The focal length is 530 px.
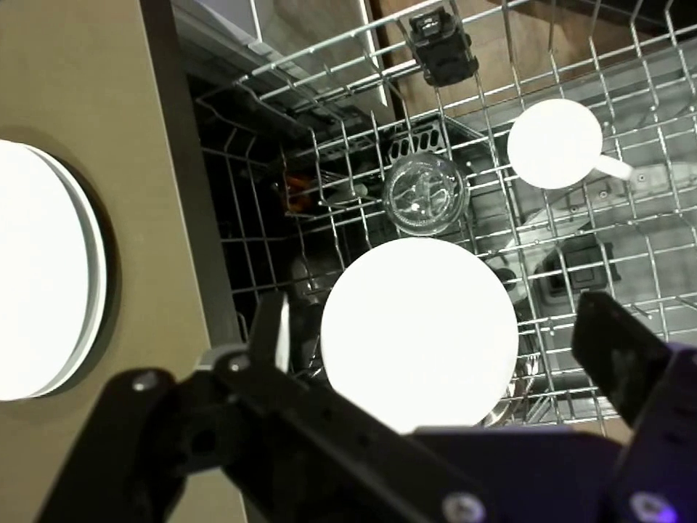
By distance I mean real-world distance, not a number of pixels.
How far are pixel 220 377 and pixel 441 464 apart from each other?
0.173 feet

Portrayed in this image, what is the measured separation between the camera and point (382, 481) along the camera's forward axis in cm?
7.5

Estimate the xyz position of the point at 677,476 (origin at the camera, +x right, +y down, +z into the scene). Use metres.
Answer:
(0.047, 0.030, 0.077)

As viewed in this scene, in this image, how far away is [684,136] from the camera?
0.582 metres

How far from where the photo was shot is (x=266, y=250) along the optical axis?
0.661m

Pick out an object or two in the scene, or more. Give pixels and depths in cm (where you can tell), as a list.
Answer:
- white mug (555, 144): 50.1 cm
- brown counter (158, 240): 38.1 cm
- upturned clear glass (425, 194)

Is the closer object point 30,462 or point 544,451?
point 544,451

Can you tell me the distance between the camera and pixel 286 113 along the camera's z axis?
62.2cm

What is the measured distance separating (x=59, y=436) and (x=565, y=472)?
447 millimetres

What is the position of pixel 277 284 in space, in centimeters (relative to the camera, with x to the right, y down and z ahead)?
(-8.9, 2.9, 66.4)

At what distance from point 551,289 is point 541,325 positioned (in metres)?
0.045

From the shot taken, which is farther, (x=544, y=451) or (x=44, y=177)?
(x=44, y=177)

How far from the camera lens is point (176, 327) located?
379mm

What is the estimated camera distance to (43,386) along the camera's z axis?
38.9 cm

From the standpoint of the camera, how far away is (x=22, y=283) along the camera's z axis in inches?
15.57

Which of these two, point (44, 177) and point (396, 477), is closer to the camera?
point (396, 477)

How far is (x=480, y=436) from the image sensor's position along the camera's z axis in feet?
0.316

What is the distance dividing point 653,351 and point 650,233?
0.524 m
